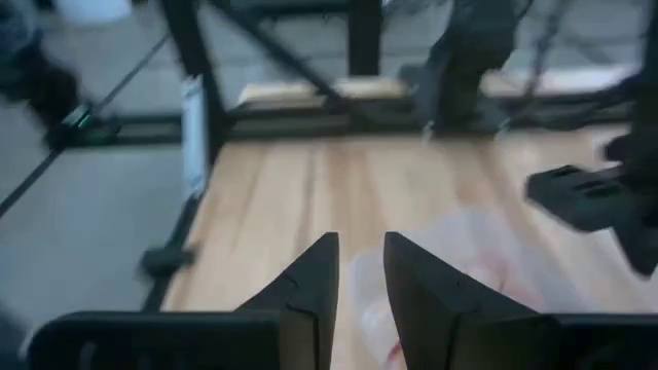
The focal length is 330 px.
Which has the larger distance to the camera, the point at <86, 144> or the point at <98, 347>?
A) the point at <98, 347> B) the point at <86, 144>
B

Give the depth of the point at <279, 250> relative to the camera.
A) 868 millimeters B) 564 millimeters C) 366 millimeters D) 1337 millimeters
C

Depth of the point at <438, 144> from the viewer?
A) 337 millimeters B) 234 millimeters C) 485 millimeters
C

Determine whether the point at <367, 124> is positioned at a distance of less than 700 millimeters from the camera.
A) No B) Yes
B

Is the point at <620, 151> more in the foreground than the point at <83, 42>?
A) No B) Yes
B

